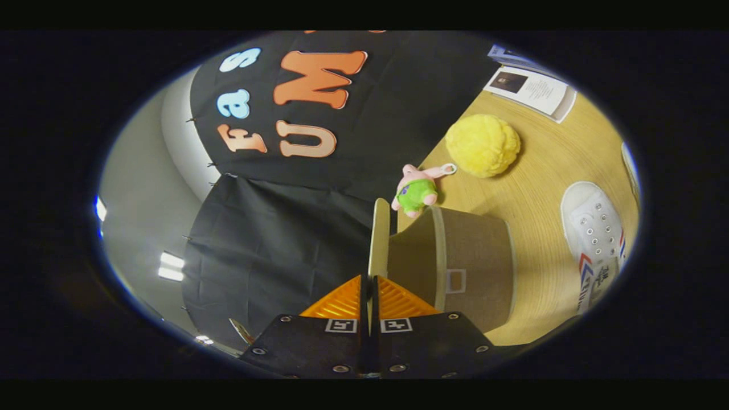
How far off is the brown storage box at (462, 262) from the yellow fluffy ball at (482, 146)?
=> ~8.6 inches.
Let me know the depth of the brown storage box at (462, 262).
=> ~7.0 inches.
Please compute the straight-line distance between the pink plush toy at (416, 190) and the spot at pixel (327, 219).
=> ~27.2 inches.
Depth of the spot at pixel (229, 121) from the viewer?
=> ~24.7 inches.
